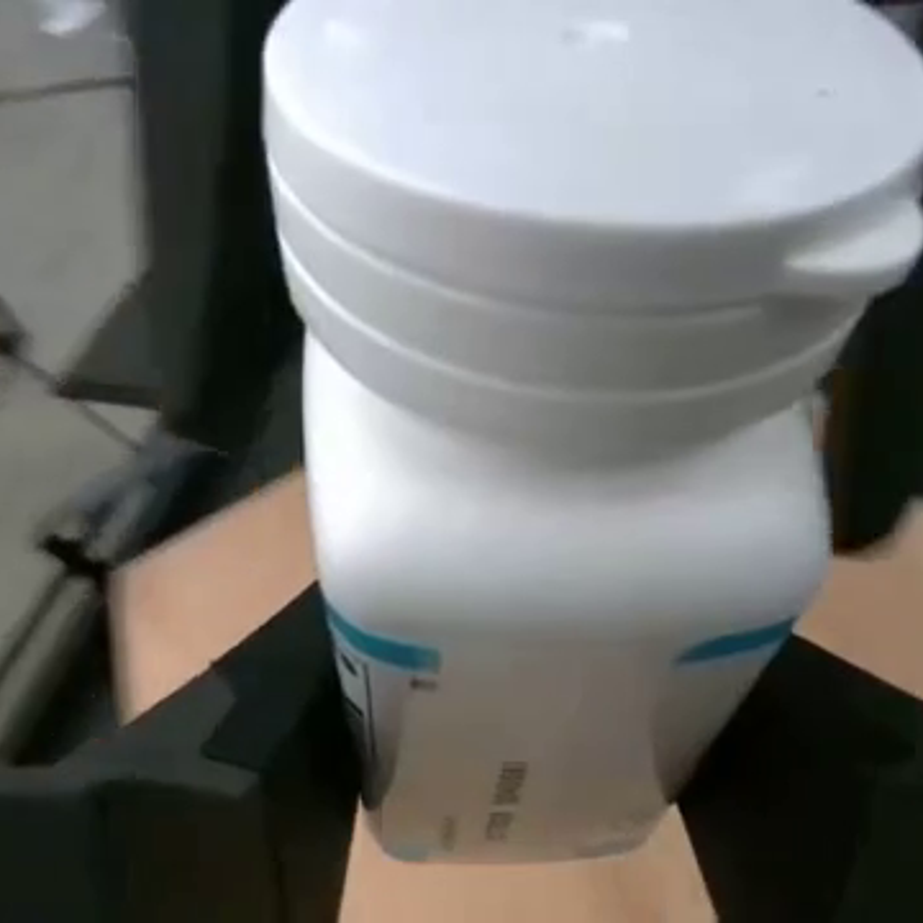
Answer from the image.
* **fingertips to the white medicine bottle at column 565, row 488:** 6 centimeters
